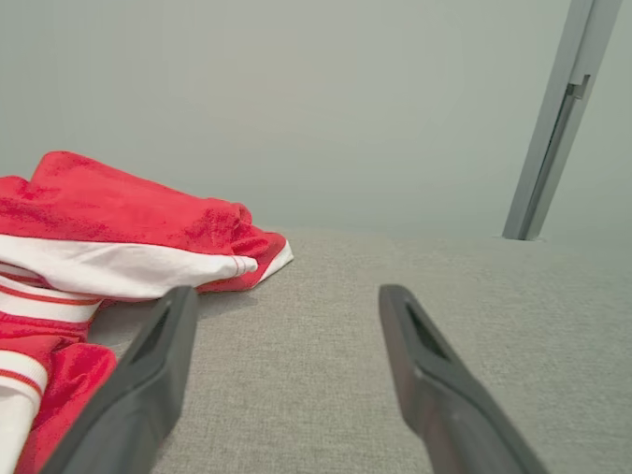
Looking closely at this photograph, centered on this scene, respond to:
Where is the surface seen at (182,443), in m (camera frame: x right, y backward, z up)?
(-0.067, -0.221, -0.105)

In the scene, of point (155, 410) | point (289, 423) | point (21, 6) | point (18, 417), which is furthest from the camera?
point (21, 6)

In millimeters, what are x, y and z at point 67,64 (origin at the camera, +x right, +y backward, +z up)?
(-374, -680, 259)

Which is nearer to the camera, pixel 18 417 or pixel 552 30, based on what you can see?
pixel 18 417

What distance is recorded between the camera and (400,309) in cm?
9.6

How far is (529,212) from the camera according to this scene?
78.9 cm

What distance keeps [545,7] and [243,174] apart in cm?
49.4

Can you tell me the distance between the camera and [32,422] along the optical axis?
0.658ft

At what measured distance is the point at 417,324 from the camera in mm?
93

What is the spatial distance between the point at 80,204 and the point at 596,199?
0.787 m

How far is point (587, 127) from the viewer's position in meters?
0.723

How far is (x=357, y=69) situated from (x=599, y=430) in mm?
567

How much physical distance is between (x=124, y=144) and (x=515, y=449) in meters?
0.768

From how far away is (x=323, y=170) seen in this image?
2.453ft

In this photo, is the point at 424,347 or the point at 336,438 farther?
the point at 336,438

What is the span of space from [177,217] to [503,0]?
0.574m

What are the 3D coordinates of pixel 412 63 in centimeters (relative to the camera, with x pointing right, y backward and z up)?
(13.9, -67.9, 25.1)

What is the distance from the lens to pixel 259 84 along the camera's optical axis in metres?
0.692

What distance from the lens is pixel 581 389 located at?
10.78 inches

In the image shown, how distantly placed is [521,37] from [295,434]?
2.135ft

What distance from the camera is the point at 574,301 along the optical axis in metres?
0.366

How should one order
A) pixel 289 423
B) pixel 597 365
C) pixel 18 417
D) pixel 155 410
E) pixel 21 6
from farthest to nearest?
pixel 21 6 > pixel 597 365 > pixel 289 423 > pixel 18 417 > pixel 155 410

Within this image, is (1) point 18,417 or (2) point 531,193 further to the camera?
(2) point 531,193
